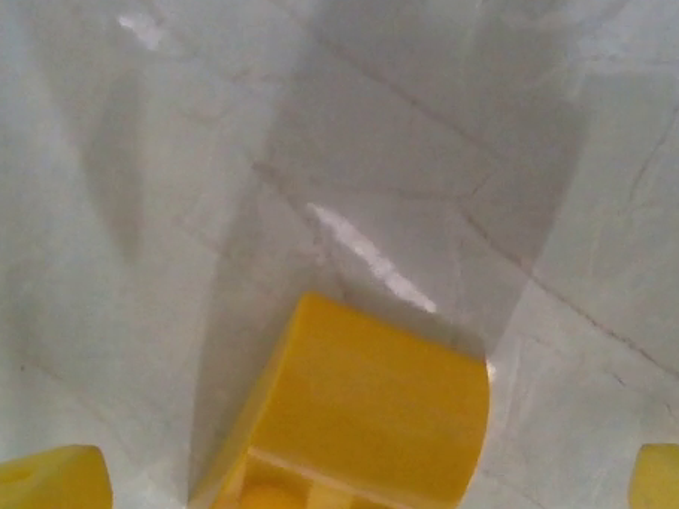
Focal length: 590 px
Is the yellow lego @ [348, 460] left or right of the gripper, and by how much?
left by 0.3 cm
